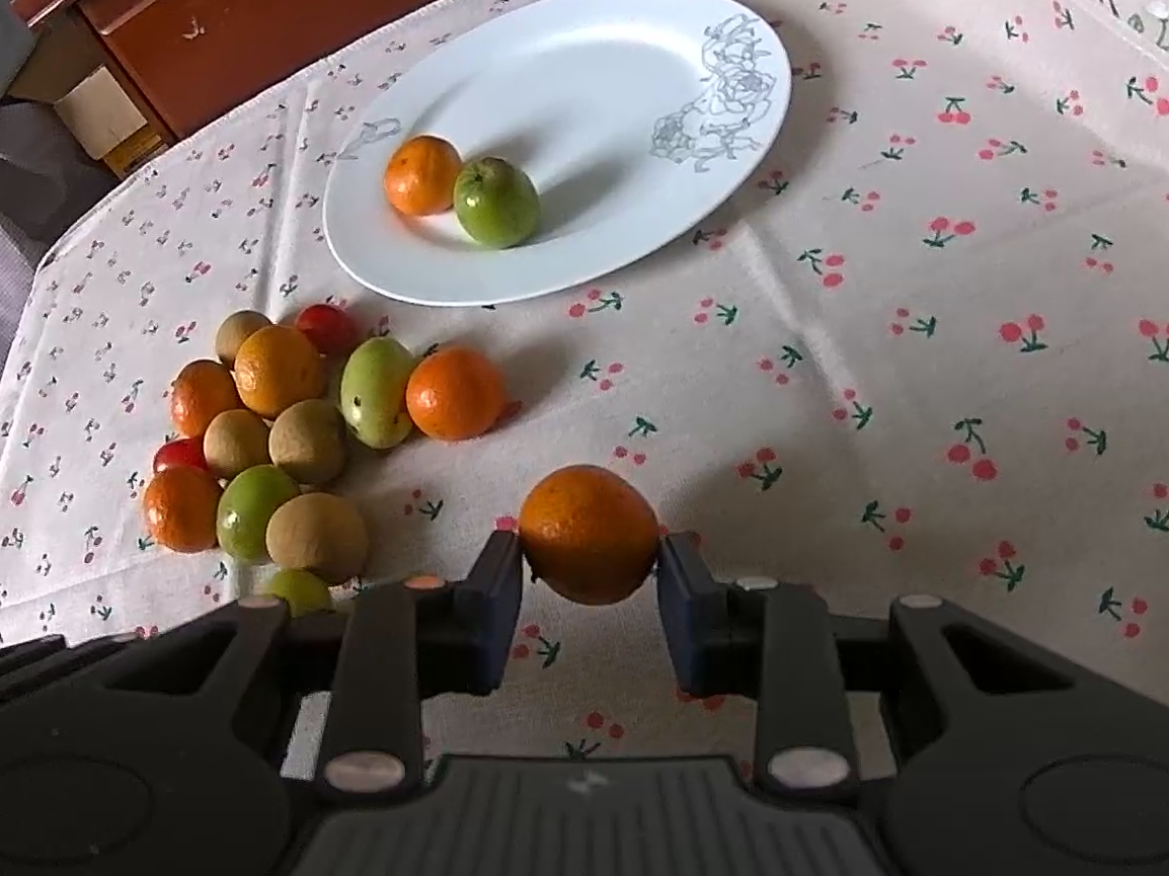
Okay, so there's the white plate at (637, 100). Is the orange at (587, 531) closer to the camera than that, or farther? closer
Is the orange at (587, 531) too wide for the fingers, given they open to 62 mm? no
In the image, should the white plate at (637, 100) move up or down to reach the orange at (587, 531)? down
